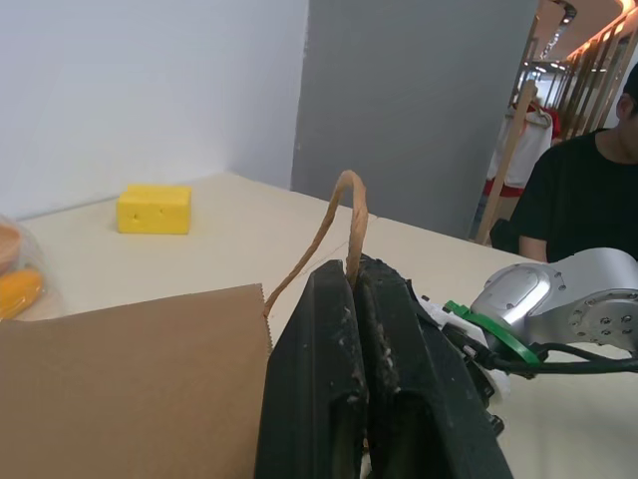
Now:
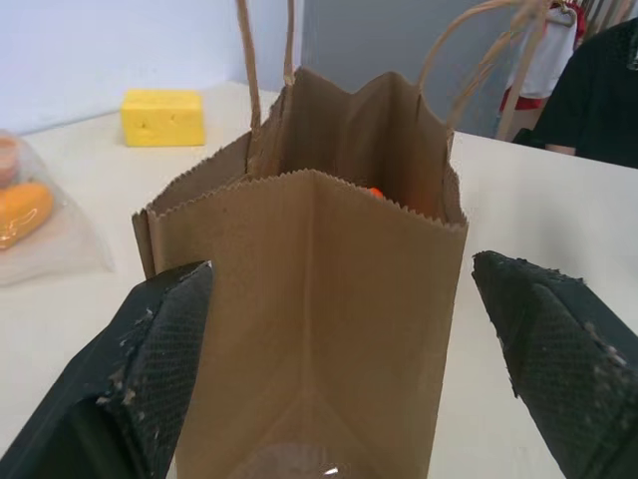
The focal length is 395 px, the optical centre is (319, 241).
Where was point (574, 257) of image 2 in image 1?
hidden
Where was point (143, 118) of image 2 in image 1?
[135, 210]
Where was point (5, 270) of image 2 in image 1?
out of view
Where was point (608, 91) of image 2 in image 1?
[573, 192]
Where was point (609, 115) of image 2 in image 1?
[575, 213]
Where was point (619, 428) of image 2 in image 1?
on the gripper
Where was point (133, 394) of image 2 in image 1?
on the gripper
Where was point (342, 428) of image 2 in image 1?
out of view
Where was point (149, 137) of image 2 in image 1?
[139, 225]
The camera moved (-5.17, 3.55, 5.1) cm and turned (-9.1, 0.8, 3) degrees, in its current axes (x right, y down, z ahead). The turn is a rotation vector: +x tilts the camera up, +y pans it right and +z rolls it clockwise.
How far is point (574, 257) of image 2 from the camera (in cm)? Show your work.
In image 1: hidden, so can't triangulate
Depth ≈ 36.4 cm
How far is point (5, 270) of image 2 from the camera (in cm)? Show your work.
In image 1: out of view, so can't triangulate
Depth ≈ 27.5 cm
